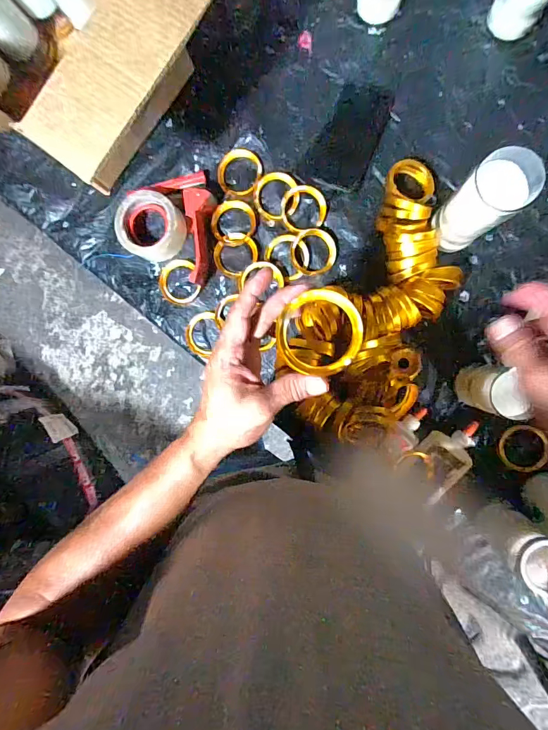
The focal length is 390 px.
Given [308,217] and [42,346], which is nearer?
[308,217]

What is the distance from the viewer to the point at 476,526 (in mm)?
616

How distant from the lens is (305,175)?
61.9cm

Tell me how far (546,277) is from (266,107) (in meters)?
0.508

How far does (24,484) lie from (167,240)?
927mm

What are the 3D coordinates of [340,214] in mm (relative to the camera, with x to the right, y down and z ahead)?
(106, -238, 612)

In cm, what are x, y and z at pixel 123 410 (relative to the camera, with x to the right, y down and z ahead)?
(-54.5, 16.6, 140.3)

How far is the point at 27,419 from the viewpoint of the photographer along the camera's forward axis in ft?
3.876

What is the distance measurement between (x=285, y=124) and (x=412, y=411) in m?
0.501

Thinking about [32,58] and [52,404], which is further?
[52,404]

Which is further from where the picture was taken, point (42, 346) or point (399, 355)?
point (42, 346)

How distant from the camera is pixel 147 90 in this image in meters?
0.421

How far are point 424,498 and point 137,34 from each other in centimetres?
69.6

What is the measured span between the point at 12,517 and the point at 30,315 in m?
0.713

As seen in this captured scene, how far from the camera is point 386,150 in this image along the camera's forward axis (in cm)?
61.0

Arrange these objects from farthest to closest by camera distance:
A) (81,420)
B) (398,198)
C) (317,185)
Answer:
(81,420) → (317,185) → (398,198)

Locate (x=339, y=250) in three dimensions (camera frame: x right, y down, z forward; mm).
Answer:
(105, -185, 622)

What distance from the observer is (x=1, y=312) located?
4.679 ft

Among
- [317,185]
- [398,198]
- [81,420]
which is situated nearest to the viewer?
[398,198]

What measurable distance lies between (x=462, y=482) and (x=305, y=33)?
2.495 feet

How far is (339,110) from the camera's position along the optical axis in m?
0.614

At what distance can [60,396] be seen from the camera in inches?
56.32

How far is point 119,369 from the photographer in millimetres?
1406
